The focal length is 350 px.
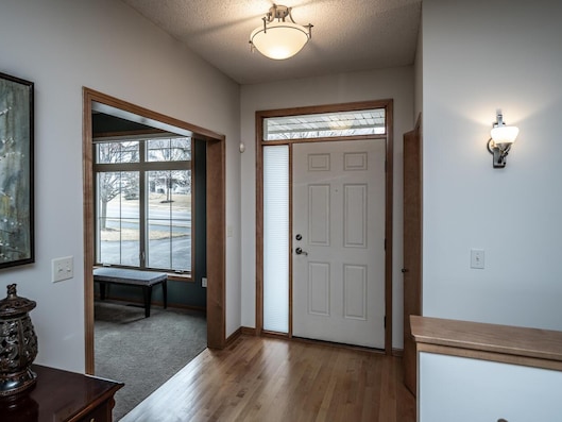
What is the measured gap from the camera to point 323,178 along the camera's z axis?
3584 millimetres

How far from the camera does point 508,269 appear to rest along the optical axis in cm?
221

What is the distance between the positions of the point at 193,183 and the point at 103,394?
11.4 feet

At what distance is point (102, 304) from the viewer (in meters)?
4.81

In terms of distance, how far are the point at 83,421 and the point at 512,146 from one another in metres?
2.57

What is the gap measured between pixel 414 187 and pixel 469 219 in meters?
0.60

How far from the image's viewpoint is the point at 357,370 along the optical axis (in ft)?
10.1

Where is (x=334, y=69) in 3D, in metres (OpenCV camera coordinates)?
(0.51, -1.36, 3.40)

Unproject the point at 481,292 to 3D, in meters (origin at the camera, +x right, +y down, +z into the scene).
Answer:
(1.25, 0.51, 2.24)

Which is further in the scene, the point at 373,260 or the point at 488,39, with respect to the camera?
the point at 373,260

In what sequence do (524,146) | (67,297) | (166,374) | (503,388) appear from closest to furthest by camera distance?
1. (503,388)
2. (67,297)
3. (524,146)
4. (166,374)

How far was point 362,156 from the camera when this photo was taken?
136 inches

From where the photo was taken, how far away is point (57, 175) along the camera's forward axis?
174cm

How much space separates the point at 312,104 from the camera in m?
3.61

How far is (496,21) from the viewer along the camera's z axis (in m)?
2.22

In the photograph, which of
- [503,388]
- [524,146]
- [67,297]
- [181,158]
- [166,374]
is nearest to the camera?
[503,388]

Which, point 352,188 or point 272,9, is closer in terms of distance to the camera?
point 272,9

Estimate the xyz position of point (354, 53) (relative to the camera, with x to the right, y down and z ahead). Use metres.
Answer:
(0.62, -1.35, 3.04)

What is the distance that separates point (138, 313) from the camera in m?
4.49

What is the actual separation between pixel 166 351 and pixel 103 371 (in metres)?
0.59

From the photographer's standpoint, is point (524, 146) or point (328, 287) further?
point (328, 287)

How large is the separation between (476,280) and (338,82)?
223 centimetres

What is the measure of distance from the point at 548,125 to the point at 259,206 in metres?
2.49
